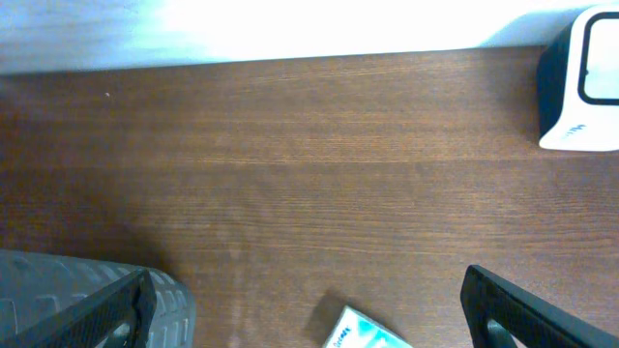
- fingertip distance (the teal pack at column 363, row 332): 9.4 in
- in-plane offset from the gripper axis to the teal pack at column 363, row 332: right by 2.0 in, then down by 7.6 in
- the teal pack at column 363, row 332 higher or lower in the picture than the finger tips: lower
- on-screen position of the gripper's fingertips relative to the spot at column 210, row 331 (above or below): above
